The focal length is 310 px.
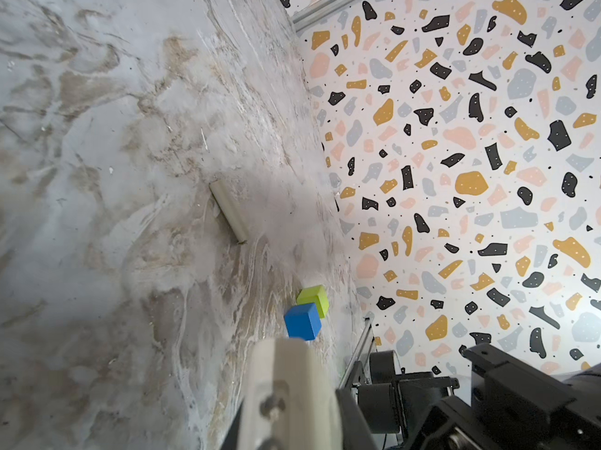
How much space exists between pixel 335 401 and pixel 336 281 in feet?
1.659

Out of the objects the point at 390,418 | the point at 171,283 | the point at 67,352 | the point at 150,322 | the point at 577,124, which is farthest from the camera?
the point at 577,124

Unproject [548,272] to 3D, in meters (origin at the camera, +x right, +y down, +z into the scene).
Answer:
(0.533, 0.096, 0.681)

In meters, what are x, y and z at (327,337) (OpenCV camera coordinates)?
(0.038, 0.156, 0.455)

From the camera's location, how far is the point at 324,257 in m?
0.540

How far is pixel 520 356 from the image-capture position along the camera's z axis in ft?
2.272

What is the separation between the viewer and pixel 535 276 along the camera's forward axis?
68.7 centimetres

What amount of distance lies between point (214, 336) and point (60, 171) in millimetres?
140

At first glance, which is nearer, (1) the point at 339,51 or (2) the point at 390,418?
(2) the point at 390,418

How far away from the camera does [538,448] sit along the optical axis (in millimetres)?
113

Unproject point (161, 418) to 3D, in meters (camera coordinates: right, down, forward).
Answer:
(-0.079, 0.103, 0.171)

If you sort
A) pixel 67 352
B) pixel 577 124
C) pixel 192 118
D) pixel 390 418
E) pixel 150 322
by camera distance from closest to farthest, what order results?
1. pixel 67 352
2. pixel 150 322
3. pixel 192 118
4. pixel 390 418
5. pixel 577 124

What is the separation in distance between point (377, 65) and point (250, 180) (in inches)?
22.82

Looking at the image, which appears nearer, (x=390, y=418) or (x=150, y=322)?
(x=150, y=322)

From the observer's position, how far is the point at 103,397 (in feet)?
0.476

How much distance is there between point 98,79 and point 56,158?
0.205 ft

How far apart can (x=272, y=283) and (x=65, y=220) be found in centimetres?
21.5

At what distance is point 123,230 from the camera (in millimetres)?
178

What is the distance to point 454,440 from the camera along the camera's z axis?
136 millimetres

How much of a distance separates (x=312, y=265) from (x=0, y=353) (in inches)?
15.03

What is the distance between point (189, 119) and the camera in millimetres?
266

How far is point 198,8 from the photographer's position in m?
0.331

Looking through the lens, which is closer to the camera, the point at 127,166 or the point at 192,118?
the point at 127,166
